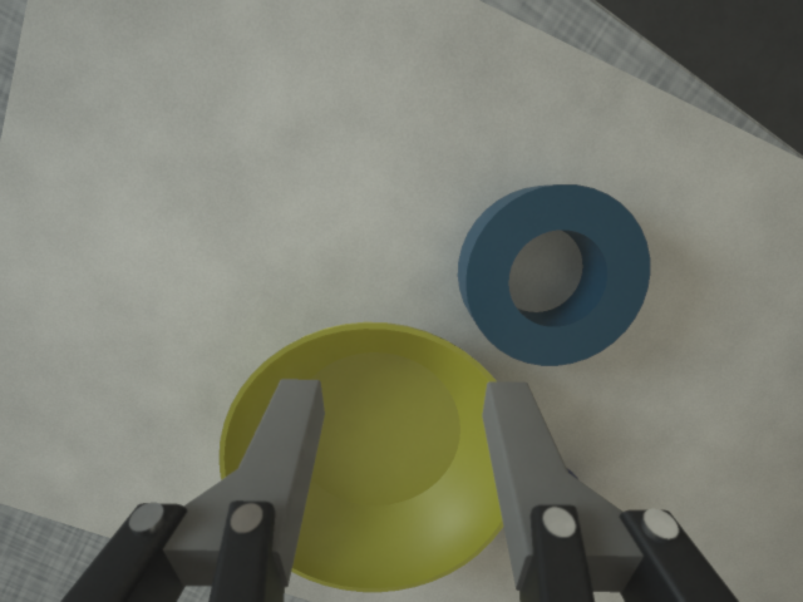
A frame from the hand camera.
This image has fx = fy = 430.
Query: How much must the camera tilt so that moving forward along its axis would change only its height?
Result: 14°
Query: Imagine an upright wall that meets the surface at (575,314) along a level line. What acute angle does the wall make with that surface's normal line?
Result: 89°
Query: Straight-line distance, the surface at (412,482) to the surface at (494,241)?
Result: 10 centimeters
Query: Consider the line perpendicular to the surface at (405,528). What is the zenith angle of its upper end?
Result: 46°
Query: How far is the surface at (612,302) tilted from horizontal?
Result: 0°
